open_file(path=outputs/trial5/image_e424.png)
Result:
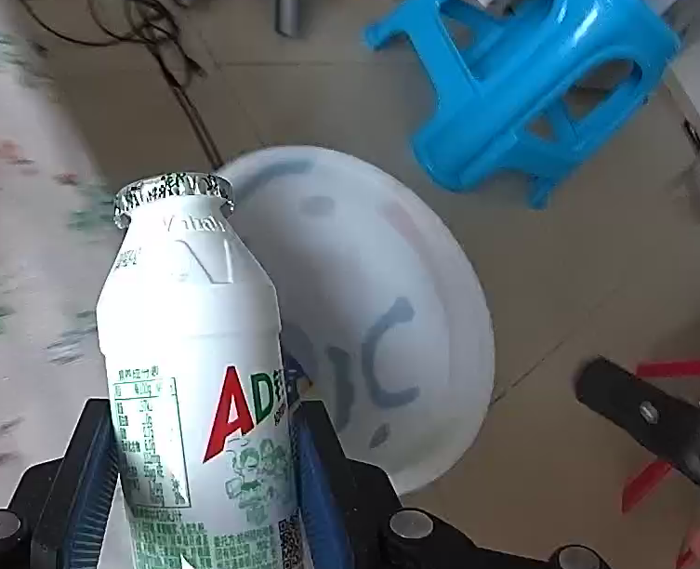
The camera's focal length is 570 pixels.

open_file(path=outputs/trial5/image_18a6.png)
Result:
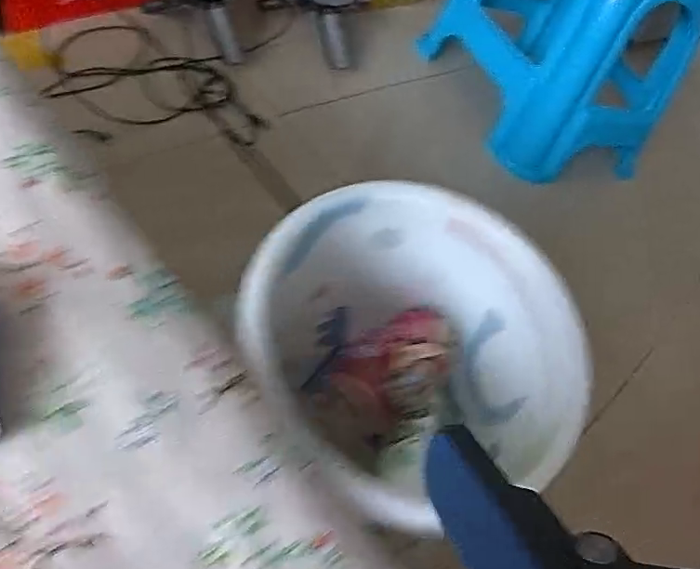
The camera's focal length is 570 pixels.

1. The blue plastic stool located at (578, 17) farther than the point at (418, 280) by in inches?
14.6in
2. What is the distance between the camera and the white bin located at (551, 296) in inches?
12.2in
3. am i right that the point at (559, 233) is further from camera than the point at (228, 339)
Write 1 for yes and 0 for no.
1
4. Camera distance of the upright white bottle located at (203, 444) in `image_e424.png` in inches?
3.7in
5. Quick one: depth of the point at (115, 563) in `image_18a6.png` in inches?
6.6in
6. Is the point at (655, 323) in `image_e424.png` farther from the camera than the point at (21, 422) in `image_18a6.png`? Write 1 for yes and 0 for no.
1
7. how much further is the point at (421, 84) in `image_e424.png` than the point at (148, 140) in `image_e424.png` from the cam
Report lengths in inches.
18.1in
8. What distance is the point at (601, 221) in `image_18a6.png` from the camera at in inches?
34.5in
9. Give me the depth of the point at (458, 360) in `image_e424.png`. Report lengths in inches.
13.0in
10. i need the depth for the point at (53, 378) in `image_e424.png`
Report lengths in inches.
6.8in
